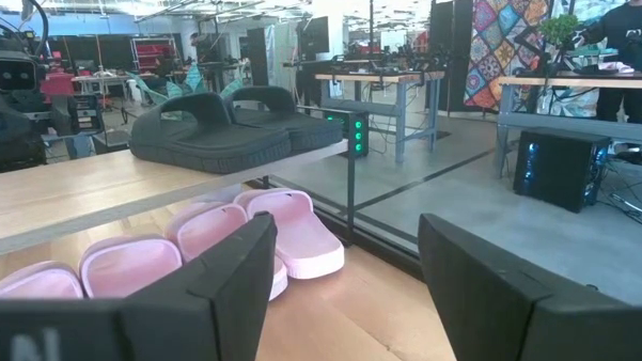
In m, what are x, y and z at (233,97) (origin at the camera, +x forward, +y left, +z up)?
(0.441, 0.112, 0.106)

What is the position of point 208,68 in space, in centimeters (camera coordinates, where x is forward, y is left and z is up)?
(461.6, 151.5, 150.8)

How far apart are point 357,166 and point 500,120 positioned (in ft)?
4.28

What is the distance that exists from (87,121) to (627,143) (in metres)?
2.97

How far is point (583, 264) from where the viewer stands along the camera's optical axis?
1.81 meters

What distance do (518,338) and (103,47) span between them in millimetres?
5045

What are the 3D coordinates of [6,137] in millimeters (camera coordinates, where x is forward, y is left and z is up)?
(430, 402, 55)

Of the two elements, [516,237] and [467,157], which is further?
[467,157]

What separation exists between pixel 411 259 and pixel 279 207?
0.640 ft

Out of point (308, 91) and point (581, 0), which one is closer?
point (581, 0)

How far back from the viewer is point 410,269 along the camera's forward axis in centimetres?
40.6

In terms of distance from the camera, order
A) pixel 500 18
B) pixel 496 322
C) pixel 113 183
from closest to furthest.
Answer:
pixel 496 322, pixel 113 183, pixel 500 18

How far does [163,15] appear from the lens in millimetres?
4294

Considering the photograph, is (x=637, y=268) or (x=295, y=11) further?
(x=295, y=11)

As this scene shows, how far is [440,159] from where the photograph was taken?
11.555 ft

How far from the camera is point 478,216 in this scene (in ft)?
7.74

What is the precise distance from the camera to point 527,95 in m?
2.83

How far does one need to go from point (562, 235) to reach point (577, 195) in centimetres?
40.9

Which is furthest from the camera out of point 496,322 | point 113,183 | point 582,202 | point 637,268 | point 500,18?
point 500,18

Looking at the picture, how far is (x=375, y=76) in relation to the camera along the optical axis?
129.31 inches

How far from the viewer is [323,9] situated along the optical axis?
171.59 inches

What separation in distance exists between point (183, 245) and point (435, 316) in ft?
1.03

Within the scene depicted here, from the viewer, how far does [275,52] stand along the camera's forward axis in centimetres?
447.4
